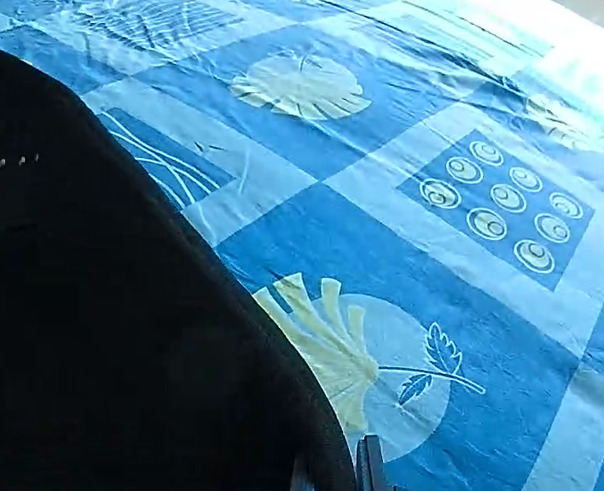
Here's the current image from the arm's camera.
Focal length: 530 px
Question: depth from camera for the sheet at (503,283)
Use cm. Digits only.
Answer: 34

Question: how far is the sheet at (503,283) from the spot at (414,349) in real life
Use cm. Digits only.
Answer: 10

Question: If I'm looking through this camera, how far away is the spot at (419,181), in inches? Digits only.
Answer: 16

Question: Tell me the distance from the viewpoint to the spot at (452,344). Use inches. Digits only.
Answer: 12

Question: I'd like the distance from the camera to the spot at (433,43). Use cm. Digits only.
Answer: 64

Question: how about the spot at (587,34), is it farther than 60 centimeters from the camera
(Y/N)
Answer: Y

